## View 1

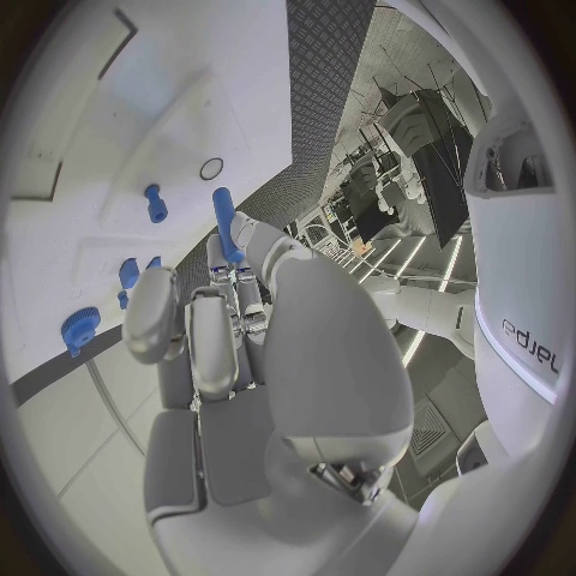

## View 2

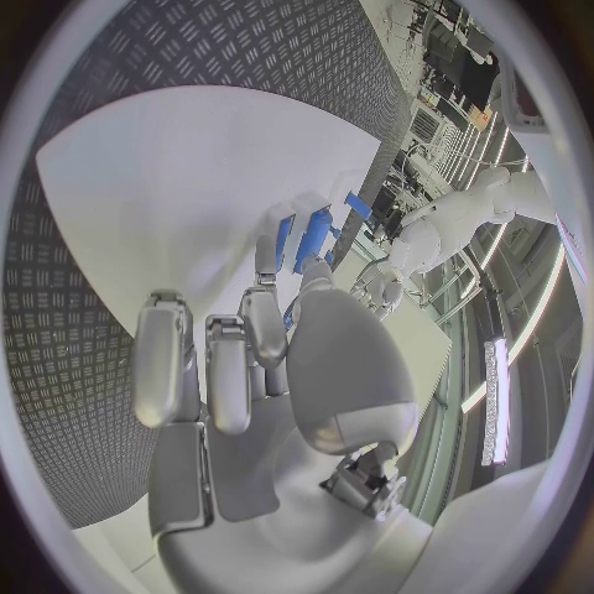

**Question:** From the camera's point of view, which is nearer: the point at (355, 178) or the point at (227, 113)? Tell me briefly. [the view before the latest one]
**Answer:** The nearer one is the point at (227, 113).

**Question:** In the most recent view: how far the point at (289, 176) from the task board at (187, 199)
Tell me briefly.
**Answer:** Approximately 8 cm.

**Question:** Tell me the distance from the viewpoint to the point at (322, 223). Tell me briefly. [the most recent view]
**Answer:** Depth: 14 cm.

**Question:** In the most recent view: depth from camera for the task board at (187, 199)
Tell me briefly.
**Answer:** 6 cm.

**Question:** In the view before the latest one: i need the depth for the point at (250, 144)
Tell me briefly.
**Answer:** It's roughly 12 cm from the lens.

